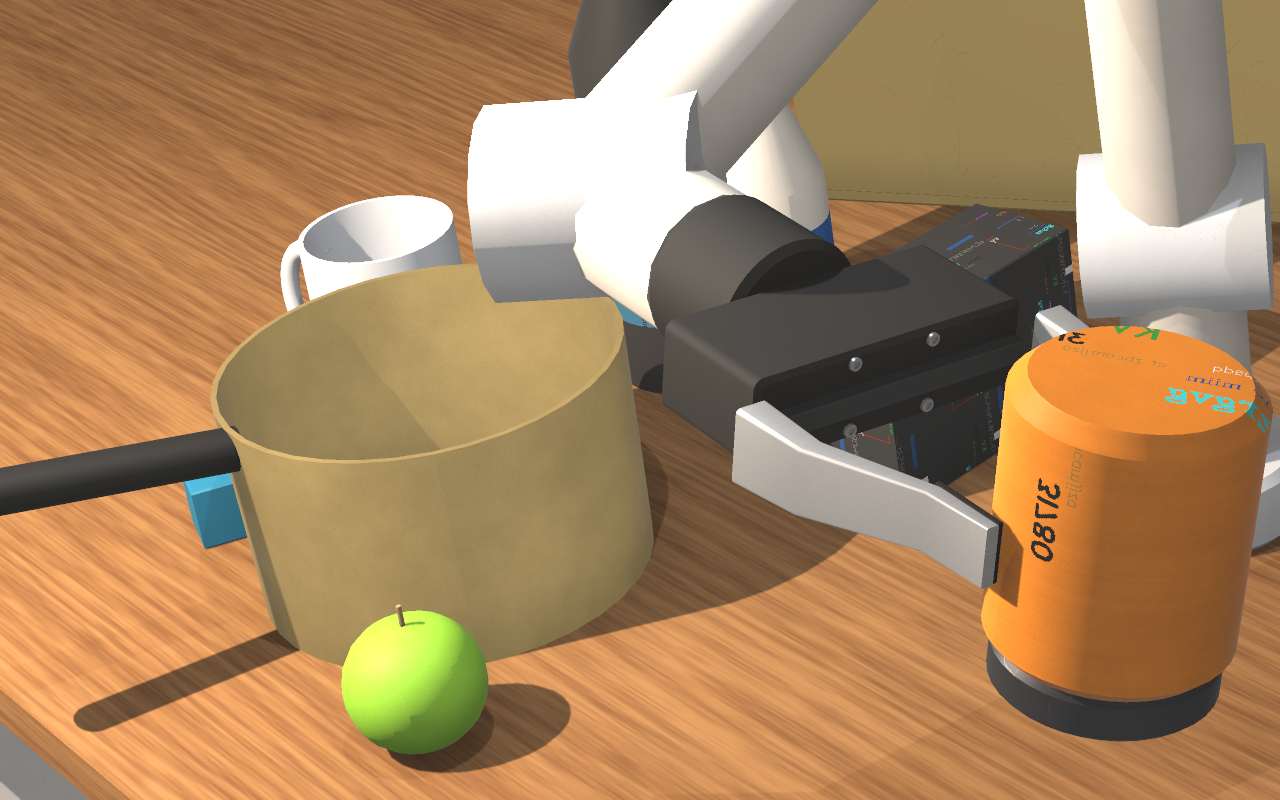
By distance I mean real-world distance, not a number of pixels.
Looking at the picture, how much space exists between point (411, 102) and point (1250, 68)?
0.632m

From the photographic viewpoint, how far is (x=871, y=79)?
5.982 feet

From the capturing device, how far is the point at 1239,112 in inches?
68.46

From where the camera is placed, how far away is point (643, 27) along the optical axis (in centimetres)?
162.0

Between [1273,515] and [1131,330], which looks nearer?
[1131,330]

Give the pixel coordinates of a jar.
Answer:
(1123,529)

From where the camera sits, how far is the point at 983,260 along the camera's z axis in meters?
1.577

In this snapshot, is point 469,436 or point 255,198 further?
point 255,198

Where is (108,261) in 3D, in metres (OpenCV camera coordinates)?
(-0.327, -0.085, 1.978)

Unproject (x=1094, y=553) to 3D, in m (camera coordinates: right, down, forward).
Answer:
(0.137, 0.046, 0.970)

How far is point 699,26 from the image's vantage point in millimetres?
1197

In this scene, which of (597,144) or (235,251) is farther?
(235,251)

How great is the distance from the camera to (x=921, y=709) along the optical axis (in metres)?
1.413

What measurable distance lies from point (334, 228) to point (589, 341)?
0.634 feet

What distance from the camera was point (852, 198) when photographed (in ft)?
6.188

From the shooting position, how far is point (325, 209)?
199.7cm

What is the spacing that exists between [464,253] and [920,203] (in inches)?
10.67

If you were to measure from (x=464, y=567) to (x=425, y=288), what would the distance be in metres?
0.201
